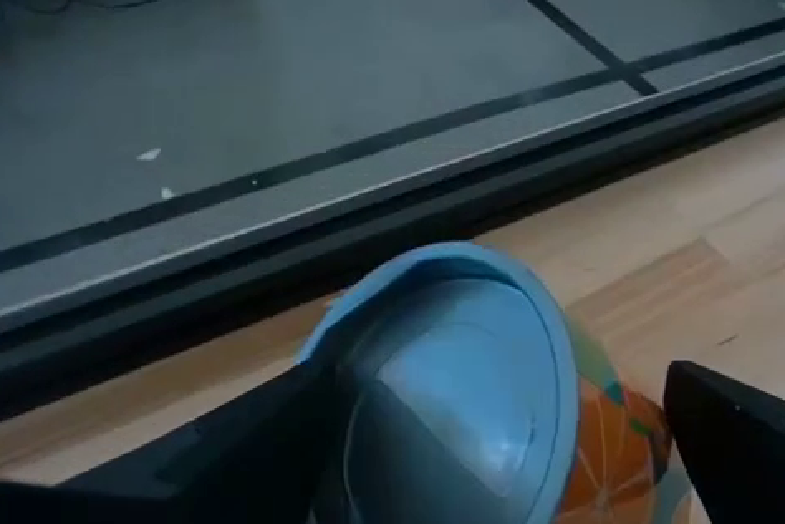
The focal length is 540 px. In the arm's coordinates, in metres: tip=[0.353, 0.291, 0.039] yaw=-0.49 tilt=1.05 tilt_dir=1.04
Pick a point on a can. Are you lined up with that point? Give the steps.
Can: pixel (459, 426)
Where the gripper would land if it went straight down: (512, 390)
Gap right in the image ≈ -0.011 m
Gap up in the image ≈ -0.015 m
Image right, in the arm's axes = (cos(yaw), sin(yaw)) = (cos(-0.49), sin(-0.49)) = (0.882, -0.471)
Image up, in the arm's axes = (-sin(yaw), cos(yaw)) = (0.471, 0.882)
Move = gap right × image right + gap up × image up = -0.011 × (0.882, -0.471) + (-0.015) × (0.471, 0.882) = (-0.017, -0.008) m
Target = tip + move = (0.353, 0.291) + (-0.017, -0.008) = (0.336, 0.283) m
Length of the move = √((-0.017)² + (-0.008)²) = 0.019 m
Lined up (within 0.02 m)? 0.019 < 0.02, so yes
